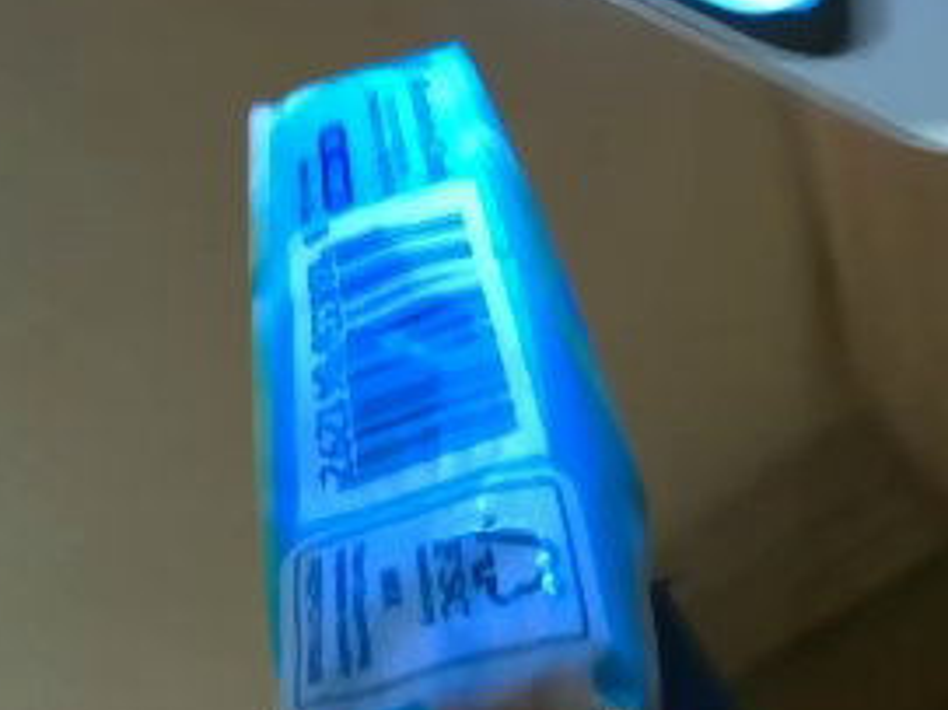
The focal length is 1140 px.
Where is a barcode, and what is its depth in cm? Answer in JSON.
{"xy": [411, 337], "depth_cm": 7.9}
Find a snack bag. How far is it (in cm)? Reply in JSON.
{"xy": [449, 480], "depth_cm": 7.1}
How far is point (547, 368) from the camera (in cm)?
7.7
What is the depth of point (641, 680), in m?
0.063
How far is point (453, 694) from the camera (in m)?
0.062
